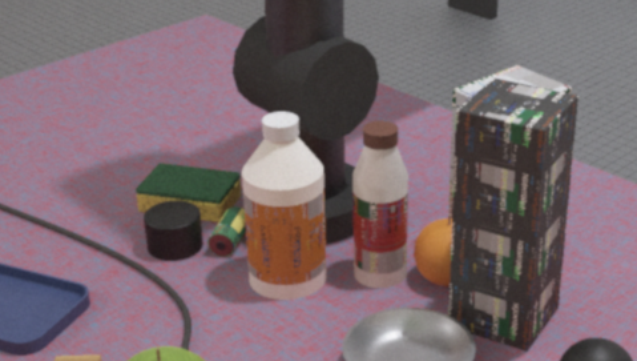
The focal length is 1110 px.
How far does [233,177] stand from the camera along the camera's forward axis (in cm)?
111.9

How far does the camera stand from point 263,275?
973 mm

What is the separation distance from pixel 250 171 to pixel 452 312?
20.7cm

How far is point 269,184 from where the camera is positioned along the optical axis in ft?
3.044

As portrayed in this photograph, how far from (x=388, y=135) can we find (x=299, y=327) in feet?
0.584

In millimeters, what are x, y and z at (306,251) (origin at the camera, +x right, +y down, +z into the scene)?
(-10, 61, 961)

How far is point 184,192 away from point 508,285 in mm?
361

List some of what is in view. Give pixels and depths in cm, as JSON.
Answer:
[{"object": "sponge", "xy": [190, 188], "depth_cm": 110.2}, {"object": "bottle", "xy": [381, 208], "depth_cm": 94.9}, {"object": "battery", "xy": [228, 232], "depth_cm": 103.3}]

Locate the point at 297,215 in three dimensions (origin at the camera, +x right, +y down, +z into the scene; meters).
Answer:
(-0.018, 0.029, 0.940)

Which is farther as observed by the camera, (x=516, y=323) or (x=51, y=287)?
(x=51, y=287)

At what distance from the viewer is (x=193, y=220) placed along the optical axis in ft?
3.383

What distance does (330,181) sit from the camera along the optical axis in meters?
1.054

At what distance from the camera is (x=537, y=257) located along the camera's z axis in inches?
33.97

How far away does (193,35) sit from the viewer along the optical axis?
1538mm

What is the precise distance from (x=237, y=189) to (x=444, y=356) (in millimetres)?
324

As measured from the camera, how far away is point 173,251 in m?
1.032
